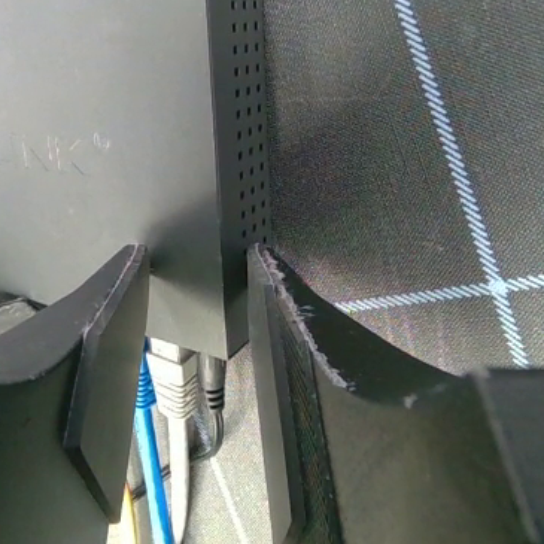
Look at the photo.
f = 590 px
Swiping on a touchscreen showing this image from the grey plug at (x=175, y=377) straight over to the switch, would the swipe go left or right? left
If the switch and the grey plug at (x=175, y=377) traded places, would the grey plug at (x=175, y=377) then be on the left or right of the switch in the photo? left
